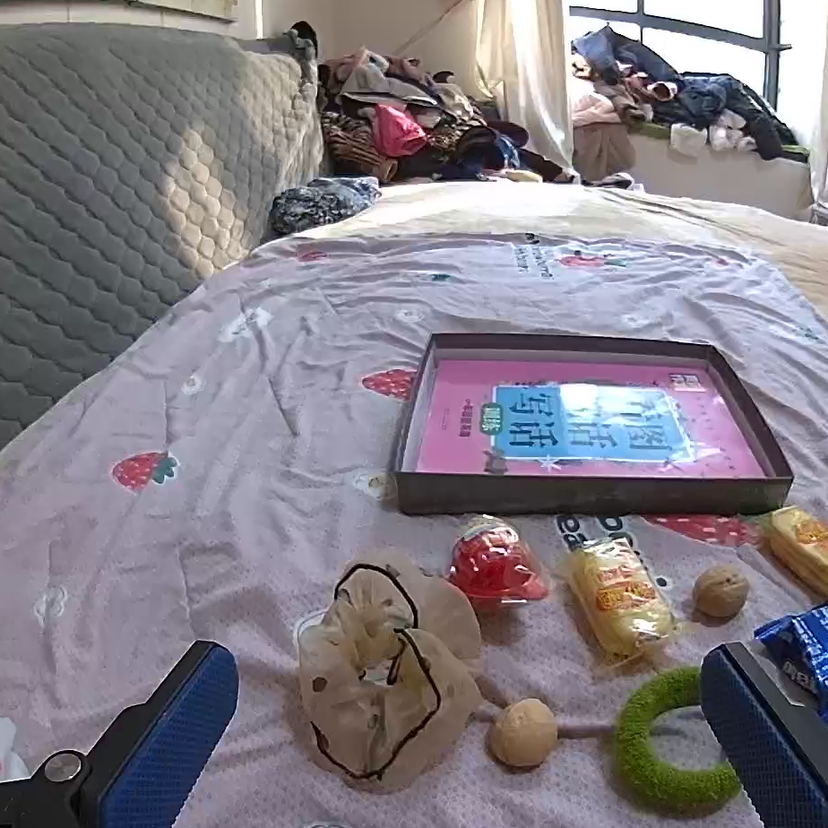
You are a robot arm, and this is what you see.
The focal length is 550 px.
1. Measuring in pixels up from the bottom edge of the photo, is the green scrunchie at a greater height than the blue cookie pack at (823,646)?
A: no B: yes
A
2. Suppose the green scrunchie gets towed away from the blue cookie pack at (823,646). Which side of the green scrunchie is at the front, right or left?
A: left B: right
A
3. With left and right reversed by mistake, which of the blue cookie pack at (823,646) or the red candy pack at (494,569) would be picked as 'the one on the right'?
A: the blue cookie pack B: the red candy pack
B
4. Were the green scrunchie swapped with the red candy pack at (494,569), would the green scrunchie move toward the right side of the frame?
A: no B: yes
A
